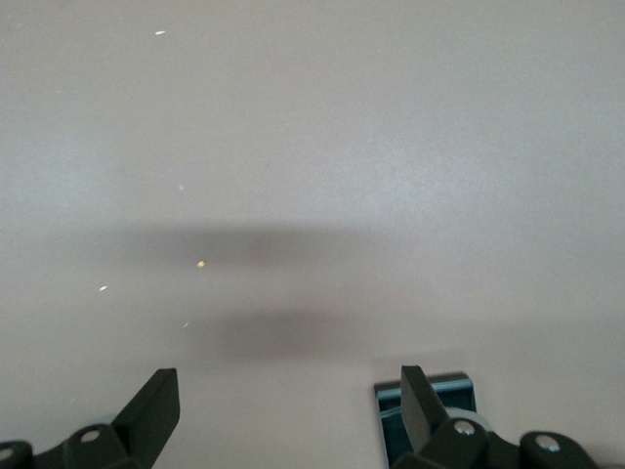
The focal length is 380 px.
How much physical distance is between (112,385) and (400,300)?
0.24m

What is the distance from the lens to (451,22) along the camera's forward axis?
0.27 meters

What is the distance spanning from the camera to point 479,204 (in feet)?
0.90

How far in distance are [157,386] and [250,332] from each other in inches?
6.36

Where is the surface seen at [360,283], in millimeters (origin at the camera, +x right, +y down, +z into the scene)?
(34, 36, 283)

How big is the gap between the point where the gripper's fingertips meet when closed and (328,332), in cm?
12.6

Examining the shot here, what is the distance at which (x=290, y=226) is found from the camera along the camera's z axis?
28.4 cm

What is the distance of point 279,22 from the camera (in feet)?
0.90

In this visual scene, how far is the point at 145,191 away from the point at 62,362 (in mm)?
156

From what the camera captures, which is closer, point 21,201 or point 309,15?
point 309,15

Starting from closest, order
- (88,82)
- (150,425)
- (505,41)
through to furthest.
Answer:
1. (150,425)
2. (505,41)
3. (88,82)

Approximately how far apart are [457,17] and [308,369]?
0.920 ft

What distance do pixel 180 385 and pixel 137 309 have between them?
6.9cm

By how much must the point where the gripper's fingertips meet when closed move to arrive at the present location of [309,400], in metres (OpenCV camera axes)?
(0.006, 0.067, 0.127)

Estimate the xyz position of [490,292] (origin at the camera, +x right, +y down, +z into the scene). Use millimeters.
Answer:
(129, 42, 276)

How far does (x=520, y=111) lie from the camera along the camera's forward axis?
0.27m

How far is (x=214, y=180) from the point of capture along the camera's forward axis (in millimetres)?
286

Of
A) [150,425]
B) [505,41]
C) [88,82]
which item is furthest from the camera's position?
[88,82]

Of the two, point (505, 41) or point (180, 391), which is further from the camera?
point (180, 391)

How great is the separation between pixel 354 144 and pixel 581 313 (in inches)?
8.11

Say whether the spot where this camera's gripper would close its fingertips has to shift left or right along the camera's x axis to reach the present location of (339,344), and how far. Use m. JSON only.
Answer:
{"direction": "right", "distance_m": 0.029}

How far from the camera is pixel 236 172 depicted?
0.28m

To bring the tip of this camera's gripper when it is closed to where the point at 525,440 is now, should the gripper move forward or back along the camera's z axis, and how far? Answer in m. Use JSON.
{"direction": "back", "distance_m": 0.067}

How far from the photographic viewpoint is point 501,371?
0.916 feet

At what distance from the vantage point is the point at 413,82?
0.27 meters

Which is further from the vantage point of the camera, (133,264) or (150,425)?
(133,264)

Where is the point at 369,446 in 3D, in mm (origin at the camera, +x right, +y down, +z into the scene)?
(42, 162, 290)
